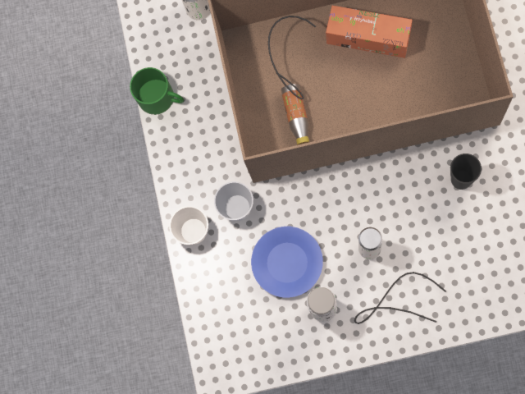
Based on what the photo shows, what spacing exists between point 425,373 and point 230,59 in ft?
3.65

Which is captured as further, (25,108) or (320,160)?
(25,108)

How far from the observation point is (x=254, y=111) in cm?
256.0

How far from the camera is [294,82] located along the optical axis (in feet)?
8.42

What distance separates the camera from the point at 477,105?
2.29m

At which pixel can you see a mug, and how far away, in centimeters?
(152, 91), 259.3 centimeters

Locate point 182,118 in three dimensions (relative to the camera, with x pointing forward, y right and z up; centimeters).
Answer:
(257.6, -19.5, 19.1)

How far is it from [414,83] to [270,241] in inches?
20.31

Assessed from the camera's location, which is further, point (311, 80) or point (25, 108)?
point (25, 108)

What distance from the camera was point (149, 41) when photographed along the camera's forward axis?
2.63m

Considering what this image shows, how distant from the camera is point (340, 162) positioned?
2.52 metres

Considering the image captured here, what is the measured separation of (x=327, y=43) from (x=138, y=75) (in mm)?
466

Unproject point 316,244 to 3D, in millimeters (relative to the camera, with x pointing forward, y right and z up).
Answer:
(2461, 125, -110)

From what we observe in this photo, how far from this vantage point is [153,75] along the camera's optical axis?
2570mm

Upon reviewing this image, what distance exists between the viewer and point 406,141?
96.87 inches

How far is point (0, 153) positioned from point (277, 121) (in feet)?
3.79

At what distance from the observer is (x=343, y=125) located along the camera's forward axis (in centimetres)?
253.3
